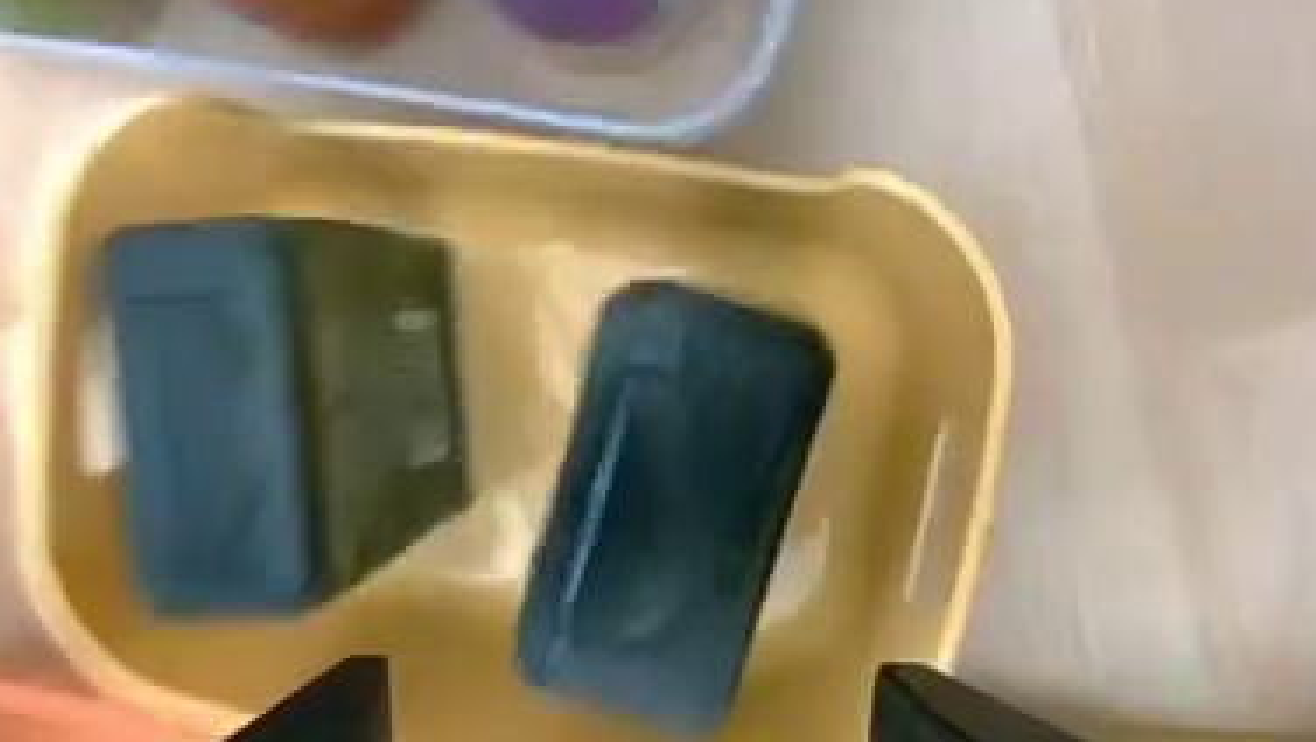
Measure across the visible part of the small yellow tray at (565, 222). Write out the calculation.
Real span ≈ 15.5 cm
Edge pixels: (33, 421), (986, 526)
Span in the image = √((986 - 33)² + (526 - 421)²) = 959 px
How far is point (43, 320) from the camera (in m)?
0.191
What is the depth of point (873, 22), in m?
0.203
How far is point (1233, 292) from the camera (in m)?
0.198
